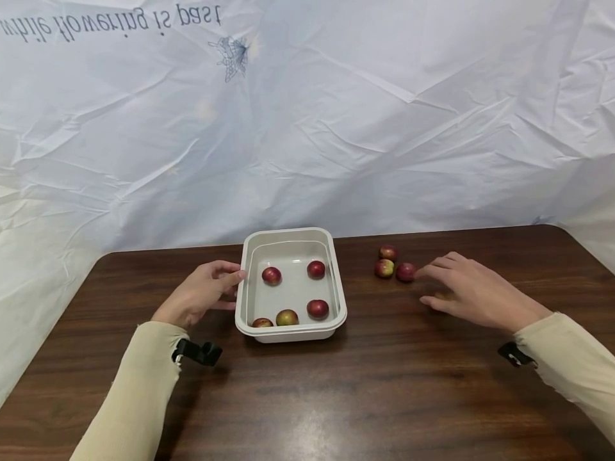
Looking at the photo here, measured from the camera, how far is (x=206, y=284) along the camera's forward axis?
0.41m

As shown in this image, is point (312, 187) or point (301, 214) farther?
point (301, 214)

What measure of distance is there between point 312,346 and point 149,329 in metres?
0.24

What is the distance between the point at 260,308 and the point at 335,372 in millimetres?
162

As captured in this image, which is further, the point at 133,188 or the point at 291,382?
the point at 133,188

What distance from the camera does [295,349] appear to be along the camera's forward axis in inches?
18.30

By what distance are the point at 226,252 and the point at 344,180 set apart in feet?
1.31

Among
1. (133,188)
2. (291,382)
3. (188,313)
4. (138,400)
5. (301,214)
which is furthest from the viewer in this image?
(301,214)

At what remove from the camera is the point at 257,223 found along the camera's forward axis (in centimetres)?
59.7

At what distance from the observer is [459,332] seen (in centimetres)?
47.1

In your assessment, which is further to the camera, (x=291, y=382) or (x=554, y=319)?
(x=291, y=382)

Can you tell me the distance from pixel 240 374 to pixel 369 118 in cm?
45.0

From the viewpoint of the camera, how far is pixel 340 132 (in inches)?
17.41

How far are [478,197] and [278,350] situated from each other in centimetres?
45.6

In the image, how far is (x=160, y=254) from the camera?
0.68m

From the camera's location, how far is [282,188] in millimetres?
528

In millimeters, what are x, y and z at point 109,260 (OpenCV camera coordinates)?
(-439, 74, 645)

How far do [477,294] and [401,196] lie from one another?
24.7 centimetres

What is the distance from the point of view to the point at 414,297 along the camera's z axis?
1.739 ft

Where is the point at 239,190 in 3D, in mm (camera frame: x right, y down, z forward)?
(-128, -82, 552)

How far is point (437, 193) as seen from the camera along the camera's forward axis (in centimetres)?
55.3

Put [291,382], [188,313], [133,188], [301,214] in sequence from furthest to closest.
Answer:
1. [301,214]
2. [133,188]
3. [291,382]
4. [188,313]

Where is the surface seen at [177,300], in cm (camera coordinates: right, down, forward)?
(-16.9, 10.1, 38.1)
